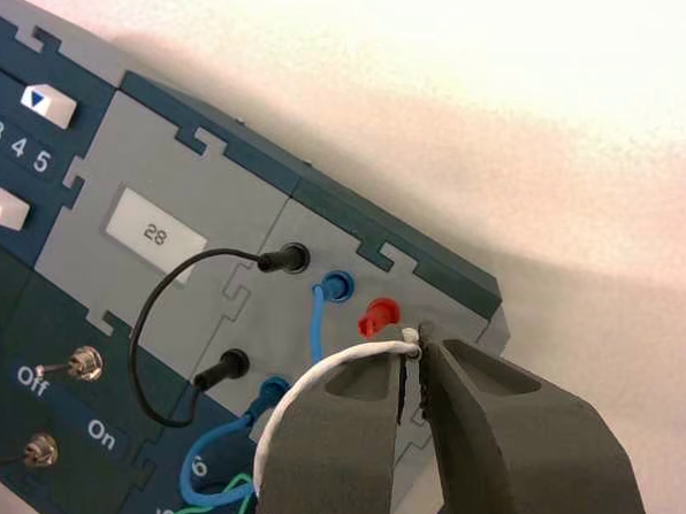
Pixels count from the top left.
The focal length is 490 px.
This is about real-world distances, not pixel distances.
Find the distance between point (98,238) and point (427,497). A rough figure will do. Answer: 232 mm
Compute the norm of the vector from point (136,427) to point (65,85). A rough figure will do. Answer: 167 mm
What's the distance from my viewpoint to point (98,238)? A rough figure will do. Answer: 244 mm
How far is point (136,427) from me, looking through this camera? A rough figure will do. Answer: 244 mm
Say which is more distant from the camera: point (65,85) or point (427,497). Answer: Point (427,497)
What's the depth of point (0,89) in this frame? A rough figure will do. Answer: 252 mm
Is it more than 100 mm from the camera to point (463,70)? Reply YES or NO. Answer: YES
